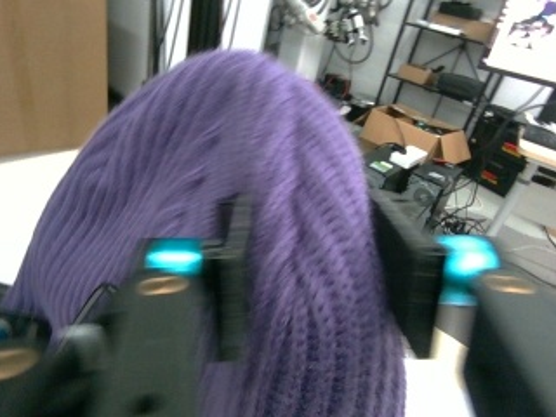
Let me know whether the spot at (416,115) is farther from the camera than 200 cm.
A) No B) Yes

B) Yes

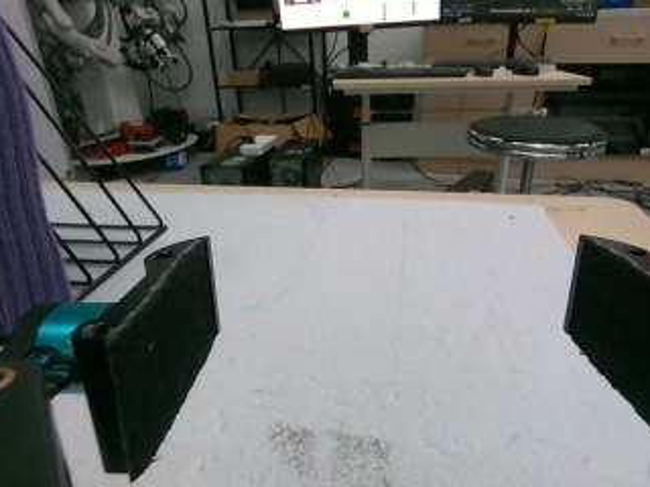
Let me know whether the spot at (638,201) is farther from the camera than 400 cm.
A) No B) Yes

A) No

